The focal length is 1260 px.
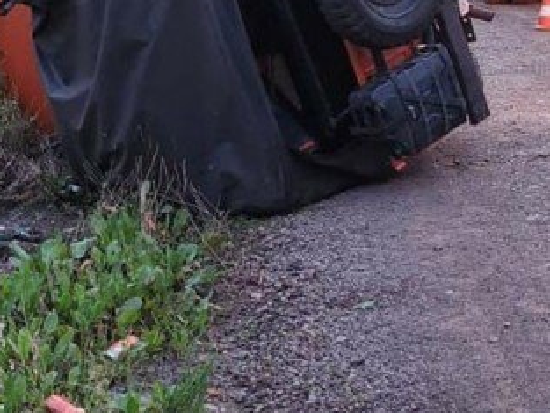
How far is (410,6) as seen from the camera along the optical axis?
598cm

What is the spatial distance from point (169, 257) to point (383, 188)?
1444mm

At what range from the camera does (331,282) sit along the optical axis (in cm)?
496

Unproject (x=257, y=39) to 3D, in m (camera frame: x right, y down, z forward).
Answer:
(-0.08, -0.80, 6.03)

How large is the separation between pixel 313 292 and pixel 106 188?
1.39m

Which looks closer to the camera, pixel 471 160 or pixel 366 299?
pixel 366 299

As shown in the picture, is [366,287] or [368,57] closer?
[366,287]

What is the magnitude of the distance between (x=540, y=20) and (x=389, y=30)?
21.0 ft

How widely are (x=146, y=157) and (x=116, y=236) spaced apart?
0.58 metres

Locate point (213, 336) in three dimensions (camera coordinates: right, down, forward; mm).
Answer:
(-228, 479, 4681)

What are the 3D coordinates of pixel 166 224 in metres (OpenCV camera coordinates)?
(-0.48, 0.08, 5.50)

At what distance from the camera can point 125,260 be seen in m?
4.98

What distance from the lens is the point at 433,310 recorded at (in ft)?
14.9

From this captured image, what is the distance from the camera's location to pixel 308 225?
5665 mm

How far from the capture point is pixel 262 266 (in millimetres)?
5261

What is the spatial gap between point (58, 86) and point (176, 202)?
2.81 feet

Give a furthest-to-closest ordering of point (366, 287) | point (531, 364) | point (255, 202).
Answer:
point (255, 202) > point (366, 287) > point (531, 364)

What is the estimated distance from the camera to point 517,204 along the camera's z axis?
5.66 m

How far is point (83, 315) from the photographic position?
4.48 metres

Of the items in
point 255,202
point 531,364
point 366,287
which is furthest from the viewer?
point 255,202

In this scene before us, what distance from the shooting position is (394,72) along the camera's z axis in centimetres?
590

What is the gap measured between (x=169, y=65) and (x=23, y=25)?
1213mm
